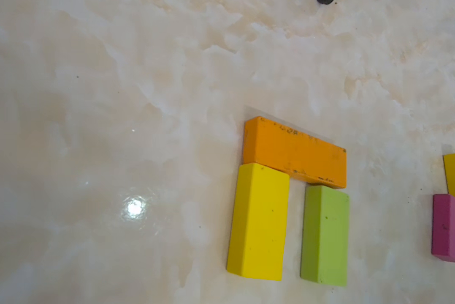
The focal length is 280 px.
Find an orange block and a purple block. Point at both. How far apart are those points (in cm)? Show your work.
Orange block: pixel (278, 147), depth ≈ 17.8 cm
Purple block: pixel (447, 209), depth ≈ 28.8 cm
Offset in the image plane ≈ 20.8 cm
Depth offset = 28.8 − 17.8 = 11.0 cm
Total distance = √(offset in the image plane² + depth offset²) = √(20.8² + 11.0²) = 23.5 cm
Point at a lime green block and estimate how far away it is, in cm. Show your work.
Position in the image: (326, 228)
Opposite edges: (302, 234), (348, 236)
Apparent size = √((348 − 302)² + (236 − 234)²) = 46 px
Physical size ≈ 3.3 cm
Depth = focal length × physical size / apparent size = 280 × 3.3 / 46 = 20.1 cm
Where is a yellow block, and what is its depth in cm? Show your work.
Position in the image: (261, 195)
Opposite edges: (232, 218), (286, 224)
Apparent size = √((286 − 232)² + (224 − 218)²) = 54 px
Physical size ≈ 3.3 cm
Depth = focal length × physical size / apparent size = 280 × 3.3 / 54 = 17.1 cm
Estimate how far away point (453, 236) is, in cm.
28.1
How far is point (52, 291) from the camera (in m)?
0.121
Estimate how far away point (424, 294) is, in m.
0.269
